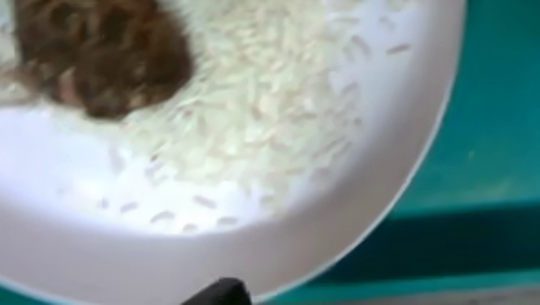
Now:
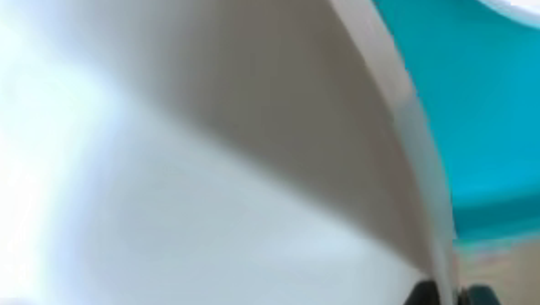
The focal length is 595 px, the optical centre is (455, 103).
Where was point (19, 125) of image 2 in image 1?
out of view
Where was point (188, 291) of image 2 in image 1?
out of view
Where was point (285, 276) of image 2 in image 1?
out of view
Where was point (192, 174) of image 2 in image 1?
out of view
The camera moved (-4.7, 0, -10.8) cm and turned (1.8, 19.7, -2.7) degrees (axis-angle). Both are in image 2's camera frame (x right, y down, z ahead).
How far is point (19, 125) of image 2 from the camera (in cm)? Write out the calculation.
Match in image 1: out of view, so can't triangulate
Depth by eye ≈ 13.3 cm
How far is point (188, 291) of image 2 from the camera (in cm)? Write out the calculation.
Match in image 1: out of view, so can't triangulate
Depth by eye ≈ 13.7 cm
